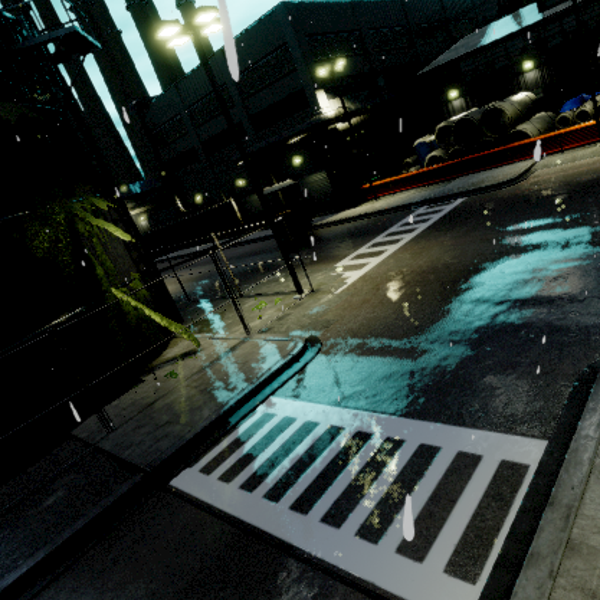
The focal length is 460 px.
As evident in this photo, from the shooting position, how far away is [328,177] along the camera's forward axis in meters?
36.1

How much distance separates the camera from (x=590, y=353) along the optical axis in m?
7.74

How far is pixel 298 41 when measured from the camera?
105ft

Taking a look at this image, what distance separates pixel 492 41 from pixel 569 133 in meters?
12.7

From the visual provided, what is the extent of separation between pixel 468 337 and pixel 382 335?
8.23 ft

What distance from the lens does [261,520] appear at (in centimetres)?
752

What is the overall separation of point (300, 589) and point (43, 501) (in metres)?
7.36

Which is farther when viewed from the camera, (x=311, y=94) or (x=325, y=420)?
(x=311, y=94)

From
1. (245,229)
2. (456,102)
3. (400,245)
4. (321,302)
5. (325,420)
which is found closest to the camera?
(325,420)

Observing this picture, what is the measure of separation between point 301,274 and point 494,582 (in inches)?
674

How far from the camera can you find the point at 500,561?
5.08m

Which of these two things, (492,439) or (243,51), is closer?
(492,439)

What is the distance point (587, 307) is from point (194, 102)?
1631 inches

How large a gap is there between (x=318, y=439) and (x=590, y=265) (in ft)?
26.2

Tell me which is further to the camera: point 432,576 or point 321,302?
point 321,302

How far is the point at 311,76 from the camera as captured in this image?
107 ft

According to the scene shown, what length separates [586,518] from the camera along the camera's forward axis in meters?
4.85

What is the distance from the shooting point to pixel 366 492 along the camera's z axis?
7053 mm

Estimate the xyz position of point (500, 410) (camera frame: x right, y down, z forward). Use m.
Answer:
(3.33, 1.83, 7.41)

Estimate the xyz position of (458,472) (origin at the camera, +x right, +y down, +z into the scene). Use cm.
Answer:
(232, 250, 661)

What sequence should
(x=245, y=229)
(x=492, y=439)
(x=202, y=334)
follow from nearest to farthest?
(x=492, y=439) → (x=202, y=334) → (x=245, y=229)

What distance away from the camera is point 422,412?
826 centimetres

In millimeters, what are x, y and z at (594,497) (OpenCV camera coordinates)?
(3368, 2244, 5024)
